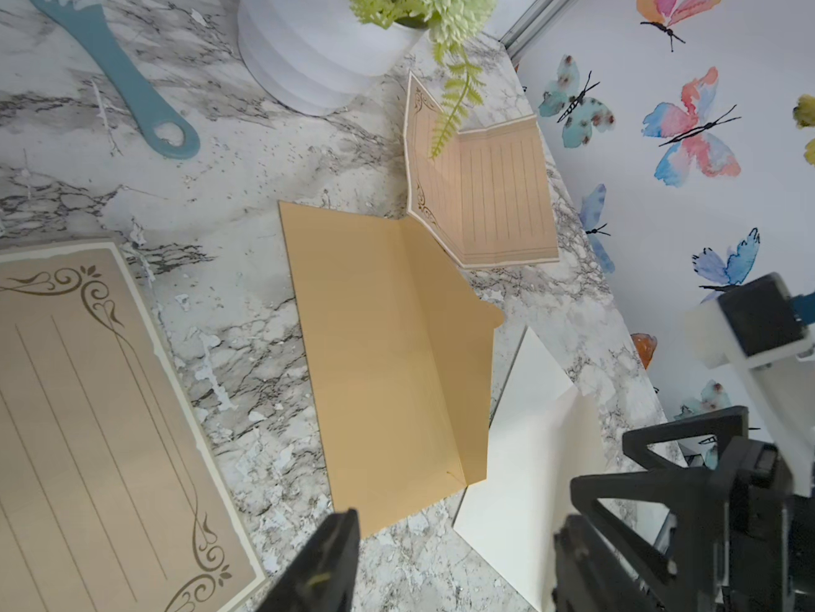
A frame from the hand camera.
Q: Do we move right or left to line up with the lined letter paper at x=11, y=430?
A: Left.
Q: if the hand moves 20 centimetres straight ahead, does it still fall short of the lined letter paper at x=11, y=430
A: No.
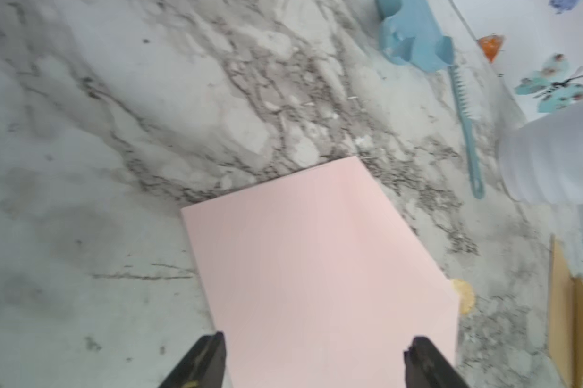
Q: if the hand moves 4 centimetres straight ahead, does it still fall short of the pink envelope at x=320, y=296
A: Yes.
